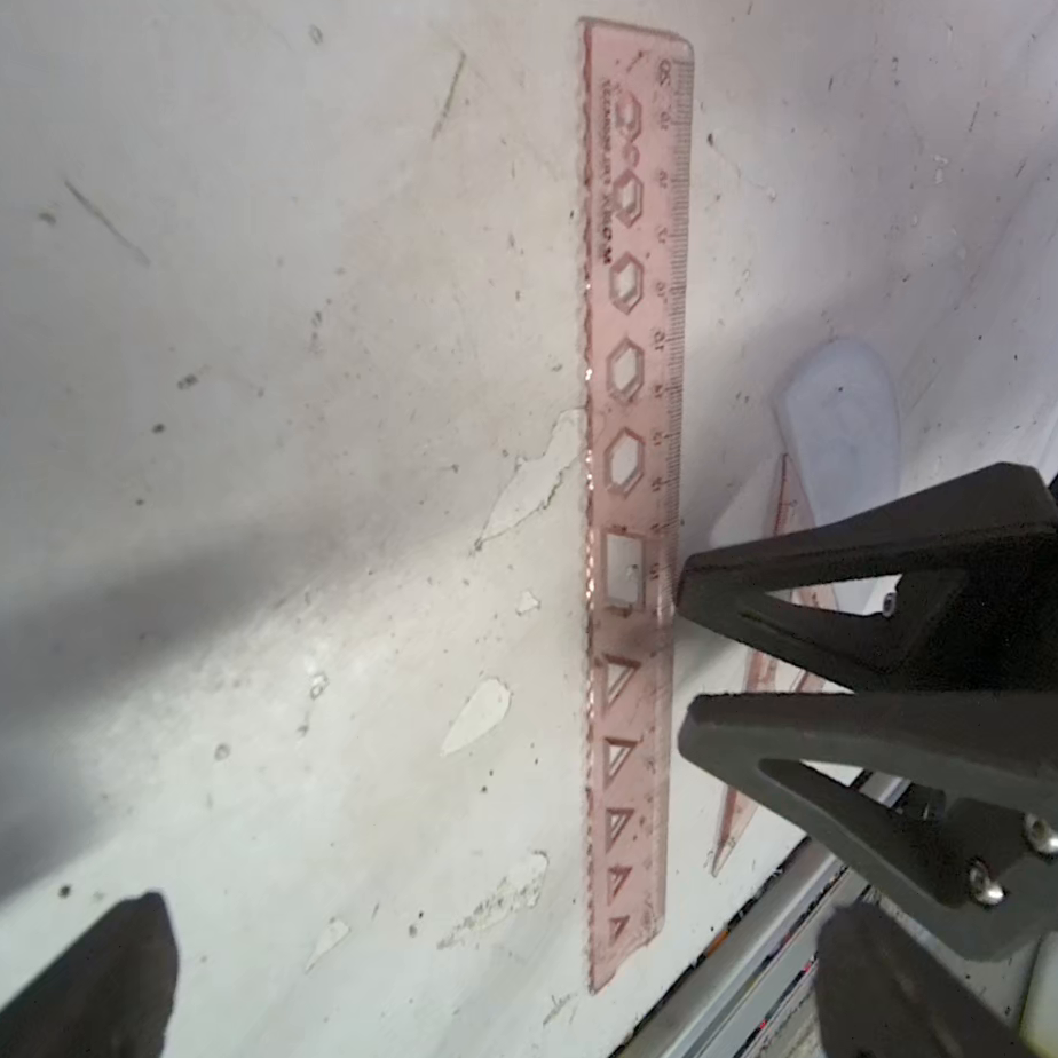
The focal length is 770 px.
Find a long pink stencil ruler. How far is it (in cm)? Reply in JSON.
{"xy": [634, 63], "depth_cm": 14.4}
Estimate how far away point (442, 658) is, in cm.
14.4
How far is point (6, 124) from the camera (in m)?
0.084
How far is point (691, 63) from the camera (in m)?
0.155
